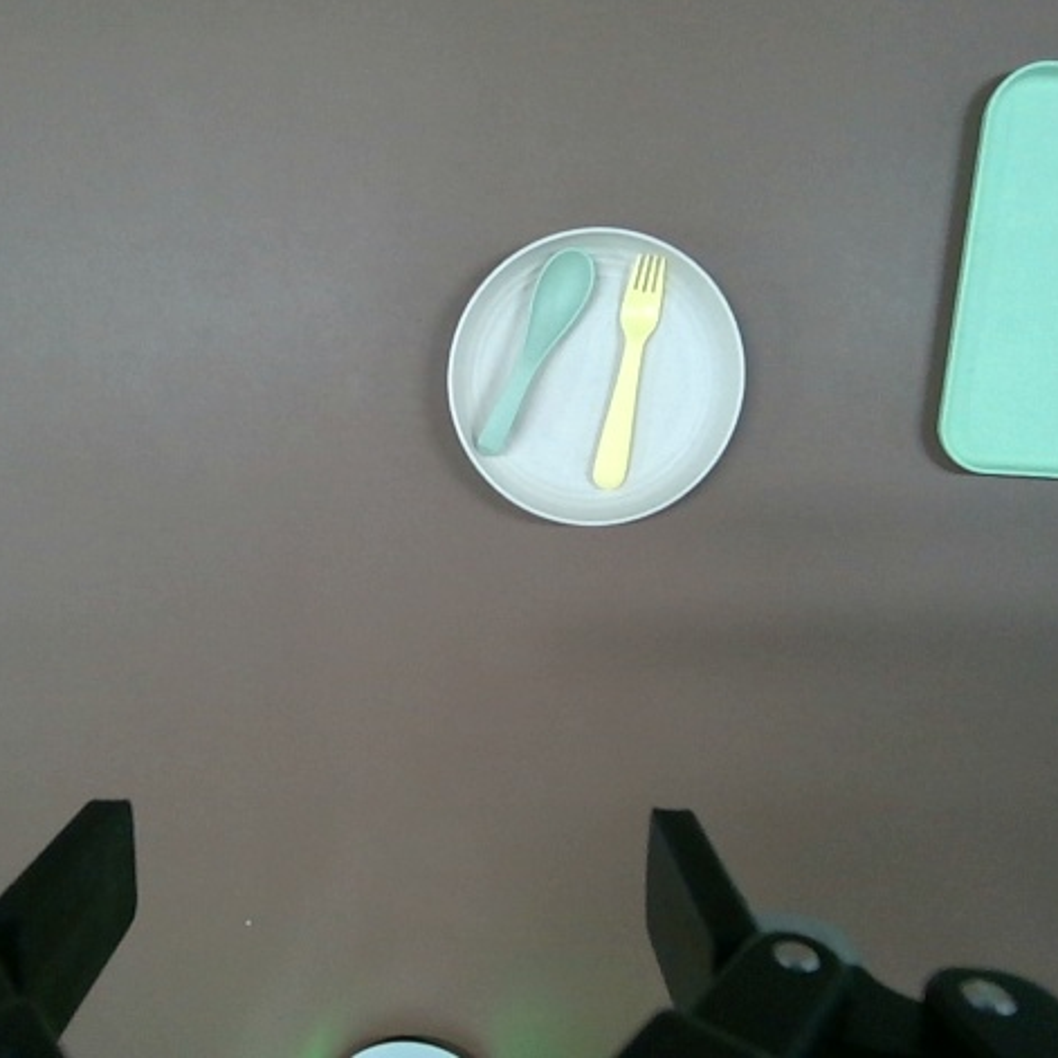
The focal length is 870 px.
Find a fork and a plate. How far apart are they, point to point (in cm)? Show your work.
Fork: at (643, 304), depth ≈ 59.4 cm
Plate: at (692, 378), depth ≈ 60.5 cm
Offset in the image plane ≈ 6.1 cm
Depth offset = 60.5 − 59.4 = 1.1 cm
Distance = √(offset in the image plane² + depth offset²) = √(6.1² + 1.1²) = 6.2 cm
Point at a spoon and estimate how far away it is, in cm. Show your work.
Pixel: (567, 277)
Edges: (497, 453), (577, 252)
Apparent size = √((577 − 497)² + (453 − 252)²) = 216 px
Physical size ≈ 14.6 cm
Distance from the camera = focal length × physical size ÷ apparent size = 870 × 14.6 ÷ 216 = 58.8 cm
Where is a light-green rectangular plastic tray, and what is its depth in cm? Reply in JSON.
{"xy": [1052, 374], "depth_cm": 58.8}
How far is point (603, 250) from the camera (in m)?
0.59
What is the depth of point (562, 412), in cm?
61.3
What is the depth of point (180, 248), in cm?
60.9
